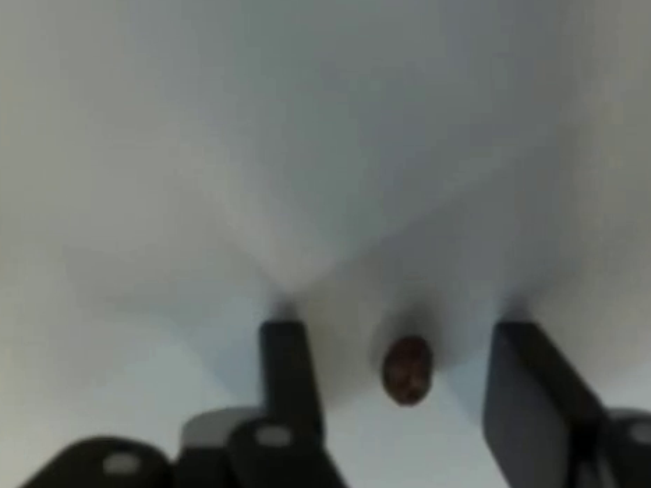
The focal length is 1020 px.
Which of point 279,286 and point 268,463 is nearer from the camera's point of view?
point 268,463

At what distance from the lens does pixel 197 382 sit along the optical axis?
17.0cm

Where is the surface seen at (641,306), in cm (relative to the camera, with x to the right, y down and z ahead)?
(5.1, 1.0, 17.3)

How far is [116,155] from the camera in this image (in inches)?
6.19

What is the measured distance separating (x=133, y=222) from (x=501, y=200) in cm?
5.8

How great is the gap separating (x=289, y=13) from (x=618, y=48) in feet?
0.162

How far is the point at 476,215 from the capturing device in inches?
6.53

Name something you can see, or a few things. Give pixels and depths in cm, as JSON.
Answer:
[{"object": "dark brown coffee bean", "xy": [409, 371], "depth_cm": 16.9}]

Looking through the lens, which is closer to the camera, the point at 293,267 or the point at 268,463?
the point at 268,463

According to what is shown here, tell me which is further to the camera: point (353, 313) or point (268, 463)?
point (353, 313)

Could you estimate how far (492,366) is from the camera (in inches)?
6.85

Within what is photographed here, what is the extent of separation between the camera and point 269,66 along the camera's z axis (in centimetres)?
15.6

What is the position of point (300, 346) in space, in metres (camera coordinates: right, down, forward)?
(-0.004, 0.016, 0.157)

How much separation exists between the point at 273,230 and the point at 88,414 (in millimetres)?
45

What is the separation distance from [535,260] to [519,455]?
0.031 meters

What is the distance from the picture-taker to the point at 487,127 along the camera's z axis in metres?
0.162

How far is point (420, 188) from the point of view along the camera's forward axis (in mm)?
164

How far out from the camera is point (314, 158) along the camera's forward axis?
0.527 feet
